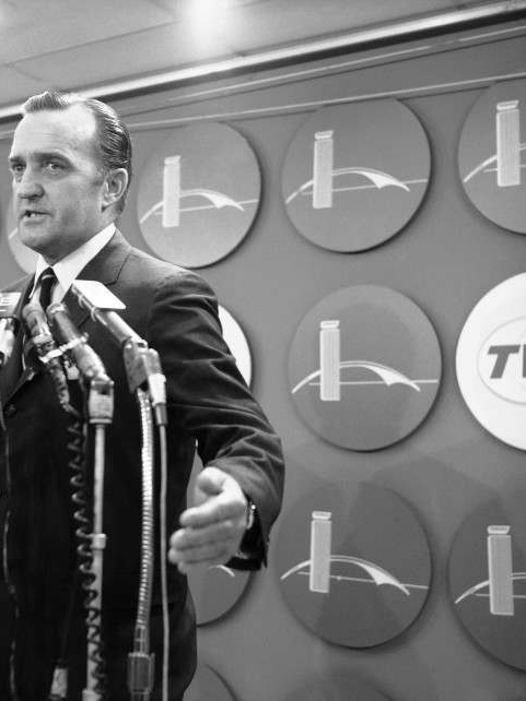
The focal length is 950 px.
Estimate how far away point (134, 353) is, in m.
1.067
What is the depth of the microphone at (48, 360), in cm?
112.6
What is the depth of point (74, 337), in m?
1.117
